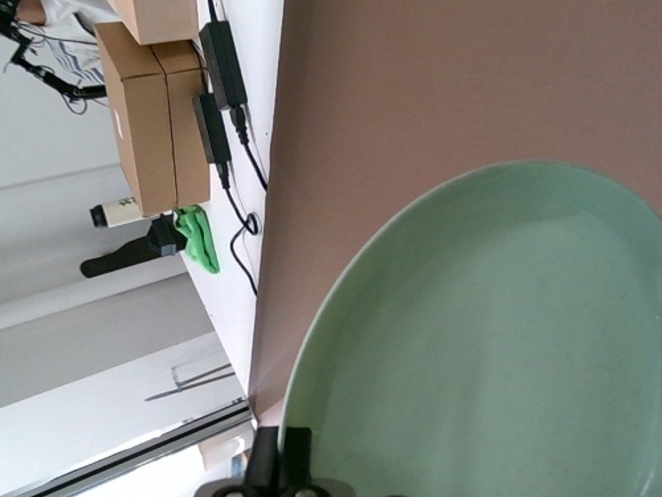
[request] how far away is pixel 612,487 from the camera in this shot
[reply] ~19.8 centimetres
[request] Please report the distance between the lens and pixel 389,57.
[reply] ~39.1 centimetres
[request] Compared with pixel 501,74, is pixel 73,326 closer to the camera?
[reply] no
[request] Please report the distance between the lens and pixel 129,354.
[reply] ~229.0 centimetres
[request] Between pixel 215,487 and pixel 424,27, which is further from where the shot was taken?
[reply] pixel 424,27
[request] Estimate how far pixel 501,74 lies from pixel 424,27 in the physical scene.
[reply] ~7.4 centimetres
